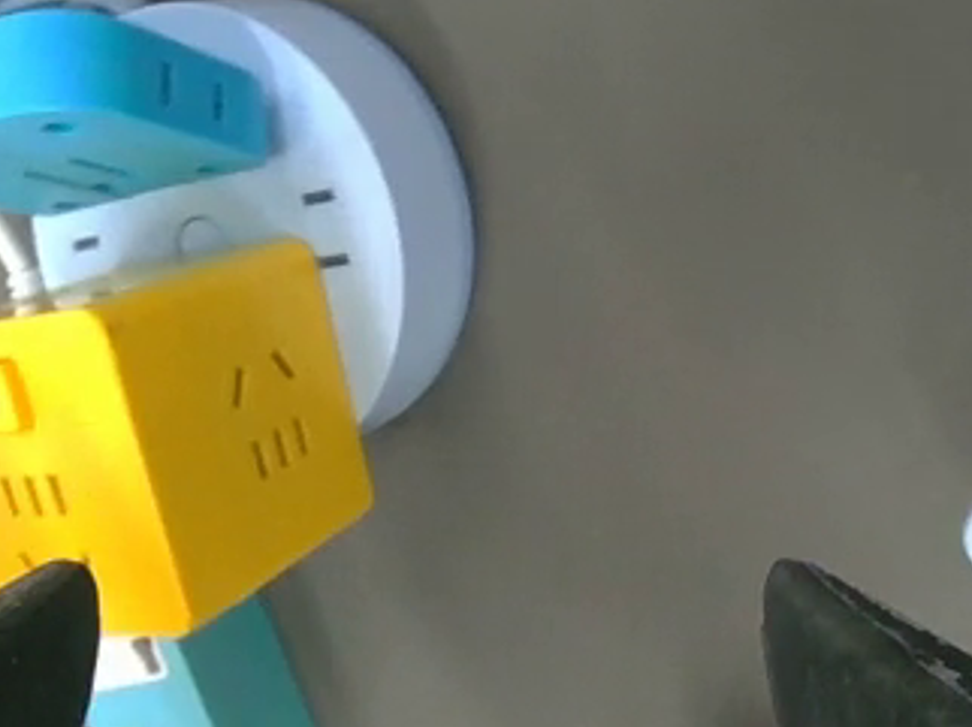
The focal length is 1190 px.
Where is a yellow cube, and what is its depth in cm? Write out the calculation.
Pixel: (152, 429)
Opposite edges: (95, 290), (185, 631)
Span in pixels = sqrt((185 - 95)**2 + (631 - 290)**2) = 353 px
Real span ~ 5.9 cm
Distance = focal length * real span / span in pixels = 1190 * 5.9 / 353 = 19.9 cm
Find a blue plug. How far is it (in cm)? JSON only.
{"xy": [25, 113], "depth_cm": 18.6}
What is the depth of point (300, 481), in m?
0.225
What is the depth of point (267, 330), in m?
0.220
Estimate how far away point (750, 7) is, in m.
0.207
